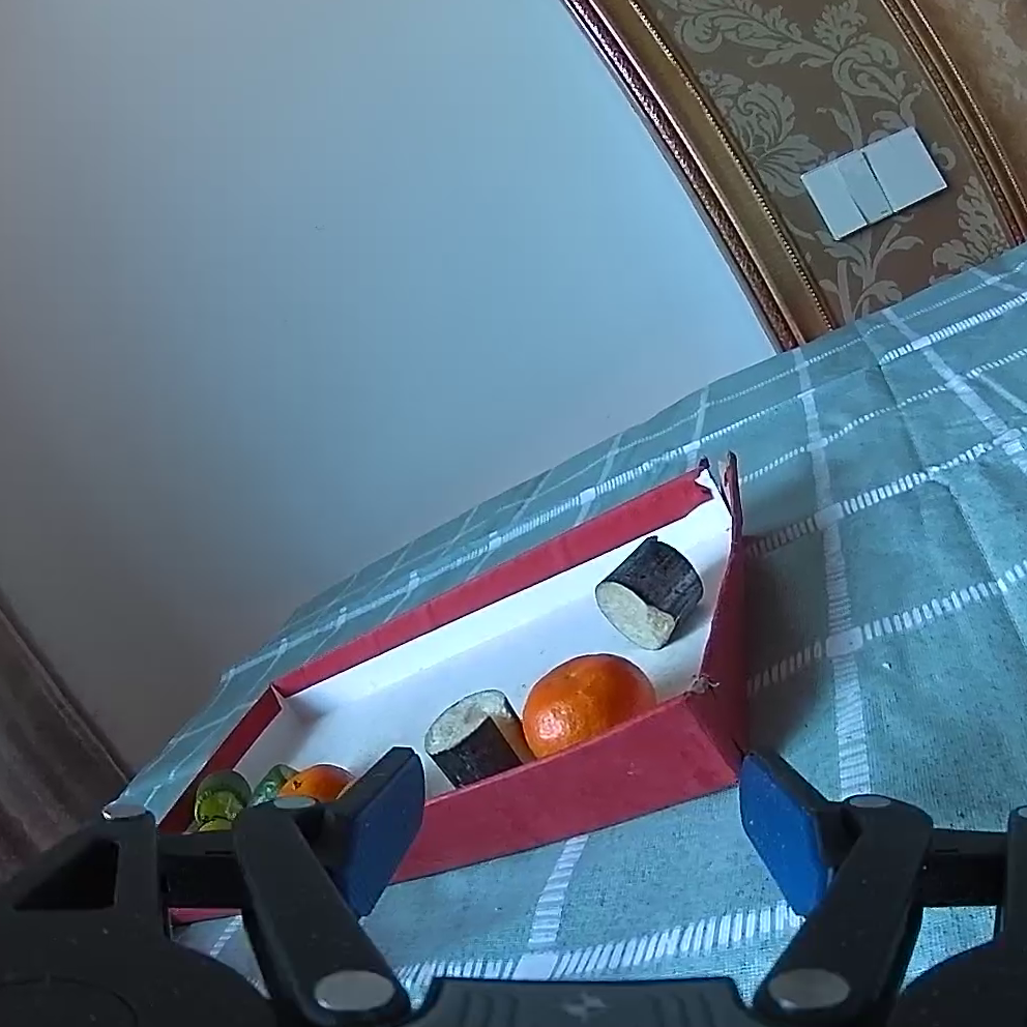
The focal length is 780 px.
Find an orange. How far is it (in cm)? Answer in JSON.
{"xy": [588, 694], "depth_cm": 24.6}
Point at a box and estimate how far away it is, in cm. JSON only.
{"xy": [363, 699], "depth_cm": 45.2}
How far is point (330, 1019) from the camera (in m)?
0.053
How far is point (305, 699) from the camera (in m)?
0.475
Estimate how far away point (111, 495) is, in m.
1.017
